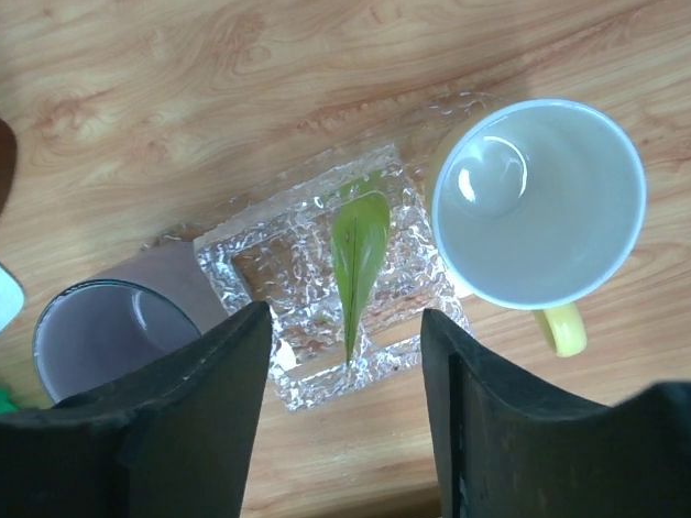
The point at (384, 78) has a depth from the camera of 26.6 centimetres.
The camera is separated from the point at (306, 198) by 20.4 centimetres.
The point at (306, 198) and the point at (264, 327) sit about 7.7 centimetres from each other.
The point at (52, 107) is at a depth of 28.6 centimetres.
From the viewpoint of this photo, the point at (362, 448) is 34.0 centimetres away.
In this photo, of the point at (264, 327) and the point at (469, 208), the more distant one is the point at (469, 208).
